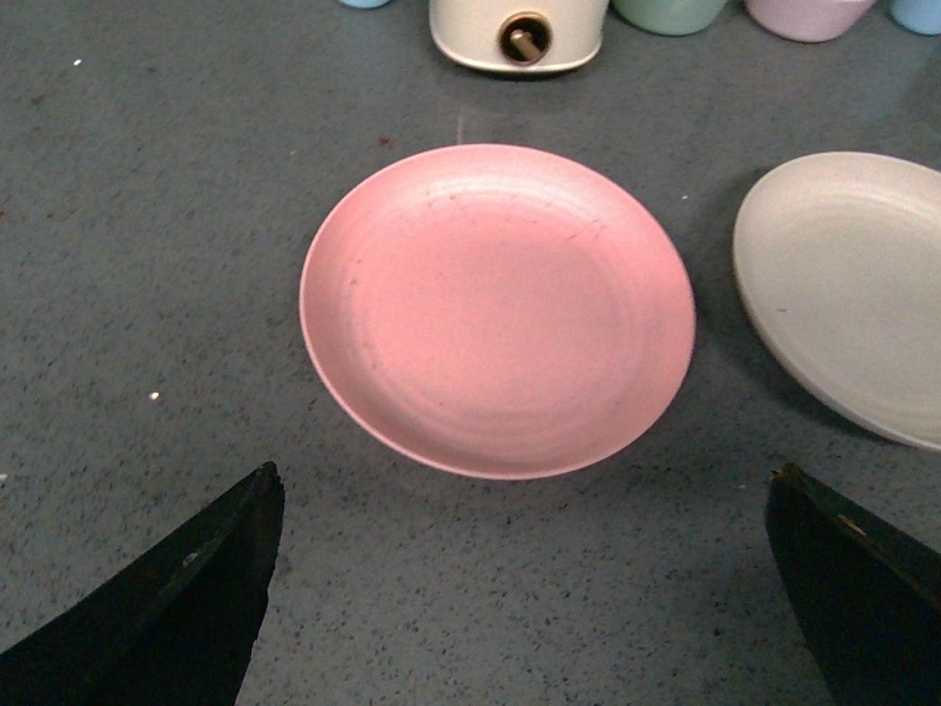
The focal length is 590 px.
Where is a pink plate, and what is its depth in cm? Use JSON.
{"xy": [499, 309], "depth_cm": 35.7}
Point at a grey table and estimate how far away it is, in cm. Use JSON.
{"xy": [131, 221], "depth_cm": 37.4}
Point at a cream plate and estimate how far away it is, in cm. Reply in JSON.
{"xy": [847, 289], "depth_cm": 37.3}
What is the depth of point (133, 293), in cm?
34.6
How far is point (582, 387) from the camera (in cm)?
32.7
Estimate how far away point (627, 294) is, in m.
0.362
